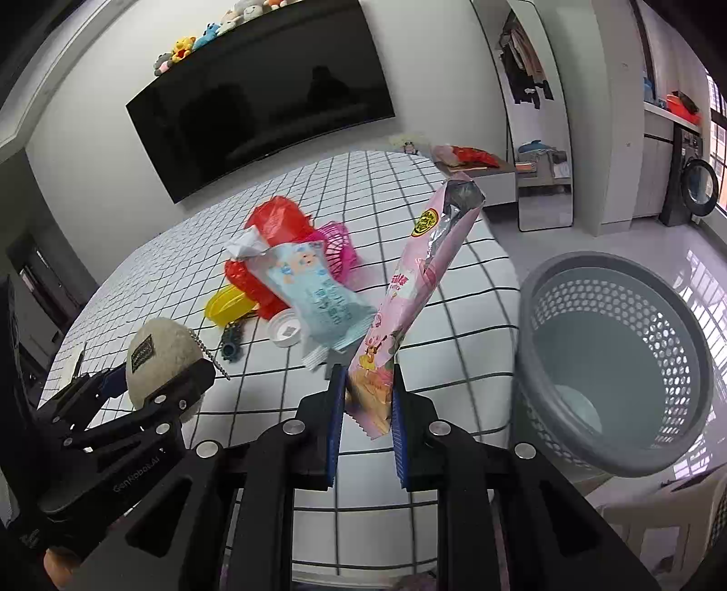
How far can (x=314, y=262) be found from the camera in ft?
0.745

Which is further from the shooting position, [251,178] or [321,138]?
[251,178]

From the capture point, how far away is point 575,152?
3.612ft

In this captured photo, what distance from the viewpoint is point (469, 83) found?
40.79 inches

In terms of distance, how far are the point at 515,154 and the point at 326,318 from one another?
5.035ft

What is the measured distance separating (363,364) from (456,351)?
0.112m

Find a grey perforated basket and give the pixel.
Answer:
[613,364]

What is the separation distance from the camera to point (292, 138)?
4.038 ft

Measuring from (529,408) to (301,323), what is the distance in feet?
0.649

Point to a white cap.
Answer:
(286,331)

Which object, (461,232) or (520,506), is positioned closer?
(520,506)

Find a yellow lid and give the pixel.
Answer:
(224, 304)

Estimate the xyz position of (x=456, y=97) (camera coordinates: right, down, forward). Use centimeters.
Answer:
(48.3, -112.4, 110.8)

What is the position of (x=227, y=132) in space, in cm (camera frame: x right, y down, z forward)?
(-74.0, -95.1, 114.5)

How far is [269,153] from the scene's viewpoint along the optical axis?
127.4 centimetres

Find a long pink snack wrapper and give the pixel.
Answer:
(417,281)

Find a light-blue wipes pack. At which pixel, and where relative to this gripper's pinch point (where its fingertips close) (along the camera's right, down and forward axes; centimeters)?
(318, 295), offset (-3.7, -4.8, 8.6)

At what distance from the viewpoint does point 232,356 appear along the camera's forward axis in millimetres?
246

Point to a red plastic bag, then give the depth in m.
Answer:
(272, 227), 0.243 m

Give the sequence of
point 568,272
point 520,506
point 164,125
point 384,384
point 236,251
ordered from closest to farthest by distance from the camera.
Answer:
point 520,506, point 384,384, point 236,251, point 568,272, point 164,125

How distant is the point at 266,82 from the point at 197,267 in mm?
1200

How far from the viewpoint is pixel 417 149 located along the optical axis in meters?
1.307

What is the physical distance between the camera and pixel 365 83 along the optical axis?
104.5cm
